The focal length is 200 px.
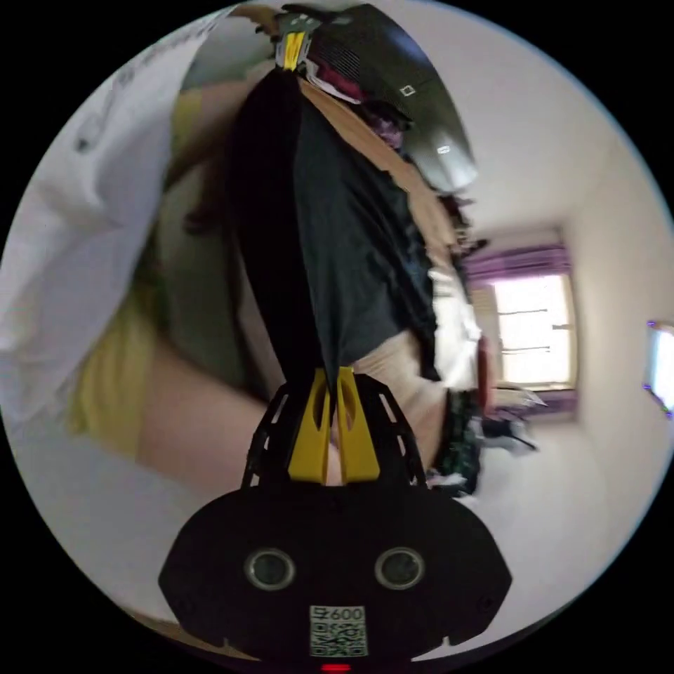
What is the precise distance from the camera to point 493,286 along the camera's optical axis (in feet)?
12.994

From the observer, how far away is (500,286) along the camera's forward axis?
3.879 m

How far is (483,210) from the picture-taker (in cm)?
243.8

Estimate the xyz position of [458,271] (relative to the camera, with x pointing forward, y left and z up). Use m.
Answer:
(1.447, -1.072, 0.637)

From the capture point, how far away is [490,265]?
147.87 inches

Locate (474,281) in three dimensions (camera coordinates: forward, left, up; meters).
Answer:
(4.093, -3.522, 1.603)

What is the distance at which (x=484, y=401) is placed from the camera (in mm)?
1548

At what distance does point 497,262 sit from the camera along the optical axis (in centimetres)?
362.3

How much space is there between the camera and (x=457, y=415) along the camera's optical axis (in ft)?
2.438

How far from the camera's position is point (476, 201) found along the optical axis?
2.203 metres

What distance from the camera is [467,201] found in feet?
7.029

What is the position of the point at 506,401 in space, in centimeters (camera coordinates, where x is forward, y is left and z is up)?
(304.5, -353.0, -117.6)
